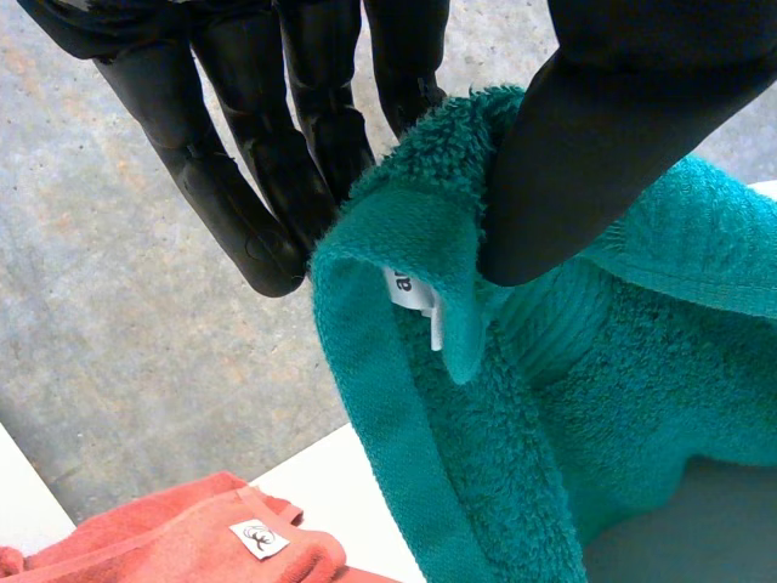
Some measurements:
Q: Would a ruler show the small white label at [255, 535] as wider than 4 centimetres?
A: No.
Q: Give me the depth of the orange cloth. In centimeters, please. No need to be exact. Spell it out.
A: Forty-two centimetres.
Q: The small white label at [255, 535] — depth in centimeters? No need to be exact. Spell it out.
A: Forty-three centimetres.
